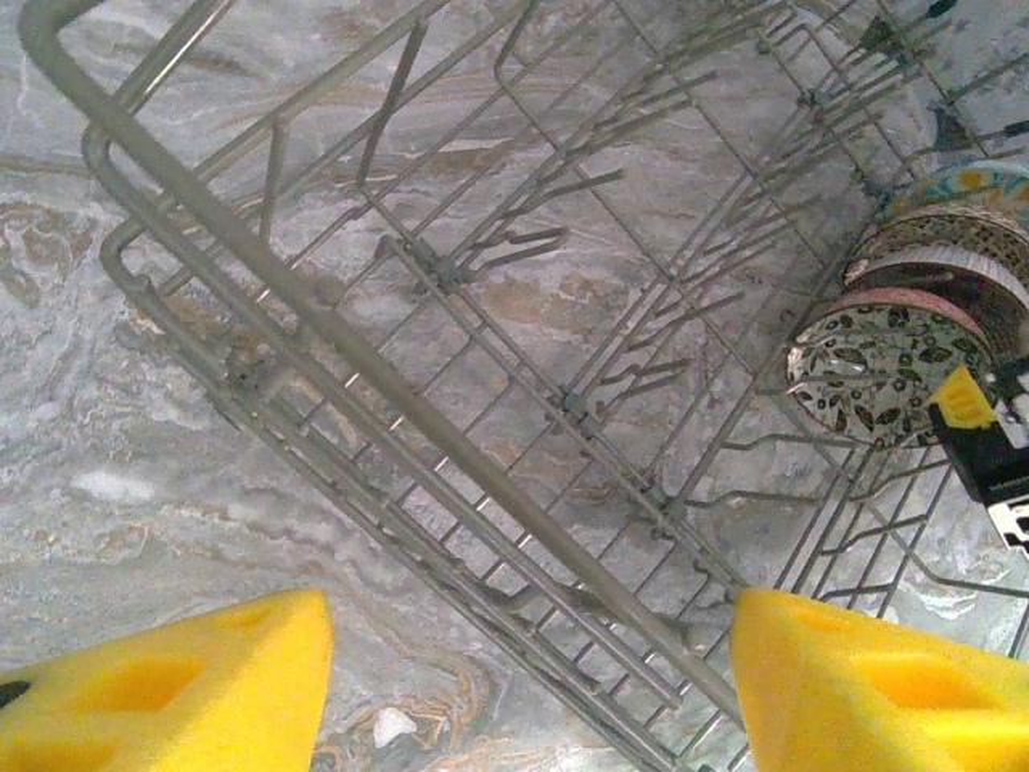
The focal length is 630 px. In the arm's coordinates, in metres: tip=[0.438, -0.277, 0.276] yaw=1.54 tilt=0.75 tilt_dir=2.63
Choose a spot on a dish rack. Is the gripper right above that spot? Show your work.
Dish rack: at (590, 529)
Spot straight below the gripper: (337, 549)
Gap right in the picture ≈ 0.147 m
Gap up in the picture ≈ 0.009 m
Picture right, in the arm's axes = (cos(yaw), sin(yaw)) = (cos(1.54), sin(1.54)) = (0.031, 1.000)
Picture up, in the arm's axes = (-sin(yaw), cos(yaw)) = (-1.000, 0.031)
Move = gap right * picture right + gap up * picture up = 0.147 * (0.031, 1.000) + 0.009 * (-1.000, 0.031) = (-0.004, 0.147) m
Target = tip + move = (0.438, -0.277) + (-0.004, 0.147) = (0.434, -0.130) m
Distance to move = sqrt((-0.004)^2 + 0.147^2) = 0.147 m
Lined up (within 0.02 m)? 0.147 >= 0.02, so no
